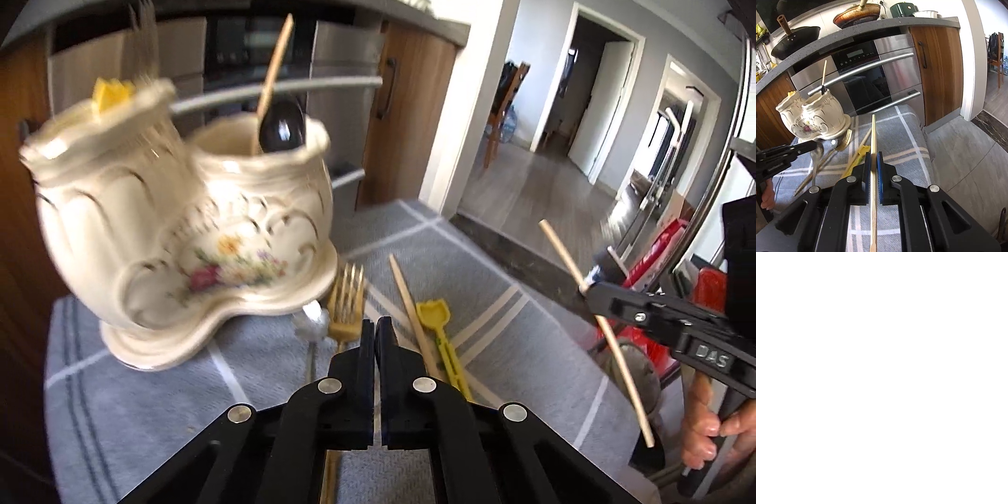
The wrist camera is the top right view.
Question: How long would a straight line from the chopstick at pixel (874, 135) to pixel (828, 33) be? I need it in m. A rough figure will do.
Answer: 1.05 m.

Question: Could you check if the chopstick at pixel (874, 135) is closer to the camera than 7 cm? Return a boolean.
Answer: False

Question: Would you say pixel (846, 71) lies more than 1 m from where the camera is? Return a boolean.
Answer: False

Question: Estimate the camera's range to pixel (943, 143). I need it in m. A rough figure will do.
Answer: 0.78 m.

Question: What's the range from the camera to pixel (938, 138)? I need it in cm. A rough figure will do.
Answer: 82 cm.

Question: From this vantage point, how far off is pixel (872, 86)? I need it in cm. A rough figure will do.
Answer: 53 cm.

